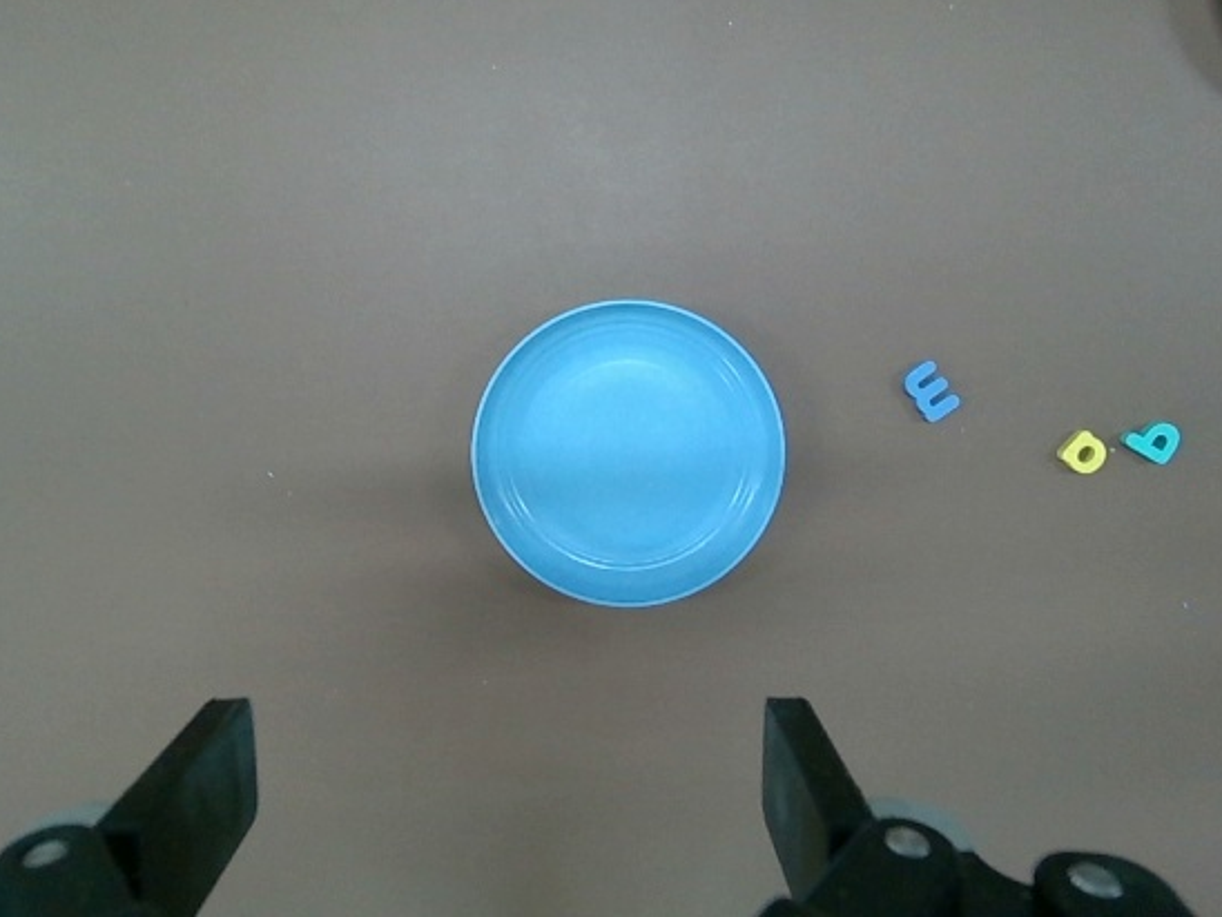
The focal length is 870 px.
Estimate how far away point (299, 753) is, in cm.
60.2
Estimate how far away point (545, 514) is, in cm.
56.5
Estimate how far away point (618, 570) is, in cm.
56.4
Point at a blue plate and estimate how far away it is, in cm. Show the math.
Pixel: (627, 447)
Edges: (473, 454), (783, 454)
Apparent size = 783 − 473 = 310 px
Physical size ≈ 19.5 cm
Depth = focal length × physical size ÷ apparent size = 870 × 19.5 ÷ 310 = 54.7 cm
